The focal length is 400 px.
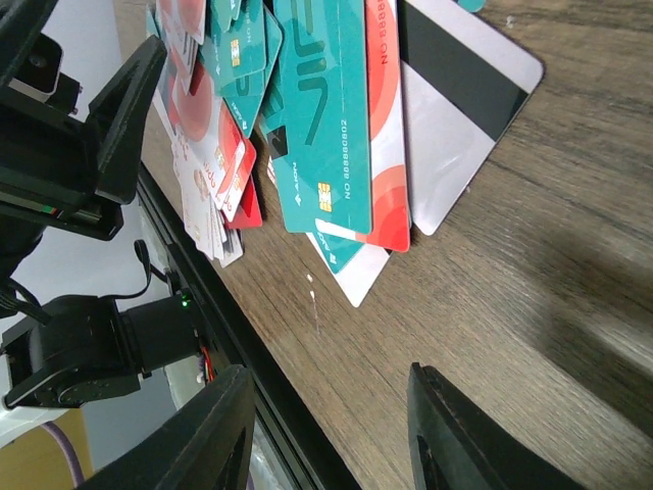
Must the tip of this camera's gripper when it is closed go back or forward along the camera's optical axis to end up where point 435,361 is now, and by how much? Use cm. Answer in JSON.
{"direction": "forward", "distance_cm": 3.6}

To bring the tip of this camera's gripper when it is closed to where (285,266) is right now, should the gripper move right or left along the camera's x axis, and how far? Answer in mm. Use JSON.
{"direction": "left", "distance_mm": 23}

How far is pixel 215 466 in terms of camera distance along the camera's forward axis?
72mm

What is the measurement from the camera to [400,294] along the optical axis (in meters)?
0.137

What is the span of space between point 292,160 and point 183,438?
0.129 m

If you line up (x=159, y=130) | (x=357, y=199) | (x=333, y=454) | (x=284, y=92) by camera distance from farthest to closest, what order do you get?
(x=159, y=130) → (x=333, y=454) → (x=284, y=92) → (x=357, y=199)

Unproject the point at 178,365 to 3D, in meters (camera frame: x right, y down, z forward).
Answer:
(-0.247, 0.204, 0.668)

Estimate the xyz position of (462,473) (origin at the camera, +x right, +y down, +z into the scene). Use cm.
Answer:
(2.2, 3.7, 6.4)

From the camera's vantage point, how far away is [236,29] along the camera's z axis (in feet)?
0.562

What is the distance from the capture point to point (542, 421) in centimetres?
10.2

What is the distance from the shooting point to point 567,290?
3.47 inches

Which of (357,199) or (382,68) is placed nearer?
(382,68)

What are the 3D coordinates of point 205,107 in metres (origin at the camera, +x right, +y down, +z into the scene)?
(-0.067, -0.078, 0.225)

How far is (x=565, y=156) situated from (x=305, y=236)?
120mm

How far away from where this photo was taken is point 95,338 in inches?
12.65

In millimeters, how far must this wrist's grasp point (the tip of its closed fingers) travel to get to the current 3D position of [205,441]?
38

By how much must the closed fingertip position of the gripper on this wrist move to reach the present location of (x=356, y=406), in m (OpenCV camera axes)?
(0.013, 0.041, 0.089)

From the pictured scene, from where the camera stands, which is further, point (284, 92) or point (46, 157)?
point (46, 157)

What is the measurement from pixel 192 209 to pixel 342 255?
0.169 m

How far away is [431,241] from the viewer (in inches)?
4.72

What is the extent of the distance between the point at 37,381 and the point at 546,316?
1.139 feet

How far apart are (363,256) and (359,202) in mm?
22

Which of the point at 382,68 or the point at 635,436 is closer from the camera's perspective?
the point at 635,436

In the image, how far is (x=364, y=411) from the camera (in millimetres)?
179

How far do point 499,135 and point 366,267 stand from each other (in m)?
0.071

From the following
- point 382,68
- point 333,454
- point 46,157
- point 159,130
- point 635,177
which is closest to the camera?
point 635,177

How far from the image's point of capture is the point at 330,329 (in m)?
0.188
